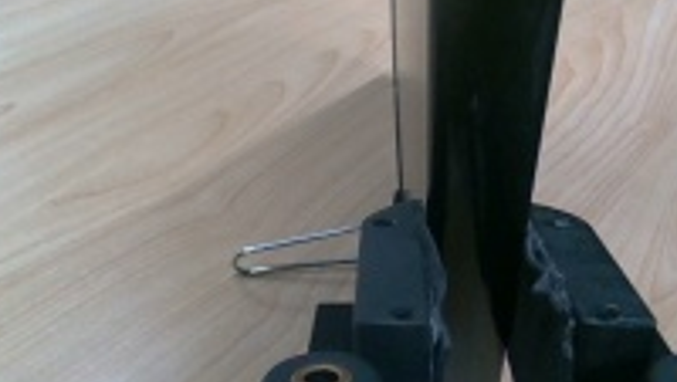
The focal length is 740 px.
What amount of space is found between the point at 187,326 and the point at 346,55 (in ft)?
0.681

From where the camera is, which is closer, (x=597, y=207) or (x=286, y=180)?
(x=286, y=180)

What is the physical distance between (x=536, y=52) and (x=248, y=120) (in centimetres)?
30.8

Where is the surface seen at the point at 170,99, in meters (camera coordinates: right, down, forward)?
(-0.081, -0.044, 0.374)

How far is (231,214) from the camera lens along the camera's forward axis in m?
0.331

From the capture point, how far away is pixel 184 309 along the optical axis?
29.1 cm

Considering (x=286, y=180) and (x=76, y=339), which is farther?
(x=286, y=180)

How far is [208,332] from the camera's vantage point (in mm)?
286

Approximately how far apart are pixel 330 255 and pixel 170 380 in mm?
91

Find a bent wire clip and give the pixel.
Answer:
[296,251]

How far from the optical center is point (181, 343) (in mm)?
280

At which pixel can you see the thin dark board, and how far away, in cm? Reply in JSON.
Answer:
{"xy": [485, 69], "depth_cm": 7.8}

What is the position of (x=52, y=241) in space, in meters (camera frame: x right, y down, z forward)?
(-0.113, 0.021, 0.300)

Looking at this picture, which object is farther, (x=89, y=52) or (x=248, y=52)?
(x=248, y=52)

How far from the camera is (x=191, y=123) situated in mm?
366

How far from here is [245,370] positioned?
0.913ft

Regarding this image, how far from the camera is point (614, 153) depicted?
0.431m

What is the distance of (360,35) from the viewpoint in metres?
0.453

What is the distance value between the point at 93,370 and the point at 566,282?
0.723ft
